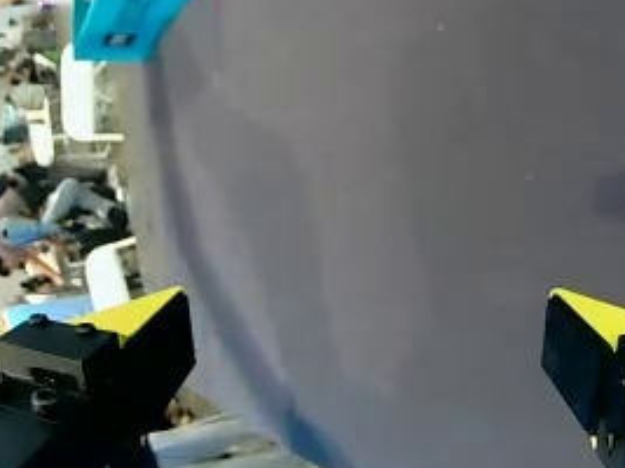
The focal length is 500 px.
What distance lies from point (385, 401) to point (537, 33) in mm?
335

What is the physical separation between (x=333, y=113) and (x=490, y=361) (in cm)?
23.8

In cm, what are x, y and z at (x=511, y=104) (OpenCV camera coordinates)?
(11.9, -7.5, 26.9)

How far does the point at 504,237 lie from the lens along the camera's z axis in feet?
0.967

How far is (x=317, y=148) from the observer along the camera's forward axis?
440mm

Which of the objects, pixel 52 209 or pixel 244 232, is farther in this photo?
pixel 52 209

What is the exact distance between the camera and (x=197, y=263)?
0.758m

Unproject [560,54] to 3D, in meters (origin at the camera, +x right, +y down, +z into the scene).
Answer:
(0.138, -0.095, 0.234)

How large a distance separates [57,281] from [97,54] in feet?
11.744

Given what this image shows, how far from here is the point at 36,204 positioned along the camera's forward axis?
3.681 meters

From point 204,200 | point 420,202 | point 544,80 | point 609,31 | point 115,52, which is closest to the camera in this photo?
point 609,31

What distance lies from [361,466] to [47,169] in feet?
14.674

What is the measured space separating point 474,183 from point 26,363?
28.3cm

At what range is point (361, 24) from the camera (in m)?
0.359

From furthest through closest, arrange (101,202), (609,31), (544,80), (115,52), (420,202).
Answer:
(101,202)
(115,52)
(420,202)
(544,80)
(609,31)

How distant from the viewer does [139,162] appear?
95.9 centimetres

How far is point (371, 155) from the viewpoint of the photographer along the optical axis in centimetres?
38.2

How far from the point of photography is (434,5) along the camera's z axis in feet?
0.977

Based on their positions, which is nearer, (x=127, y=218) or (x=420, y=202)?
(x=420, y=202)

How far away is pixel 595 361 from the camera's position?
8.4cm

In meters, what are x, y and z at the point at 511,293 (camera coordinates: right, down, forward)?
(0.126, 0.043, 0.300)

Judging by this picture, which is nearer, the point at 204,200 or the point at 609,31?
the point at 609,31

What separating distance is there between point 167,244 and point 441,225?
651mm
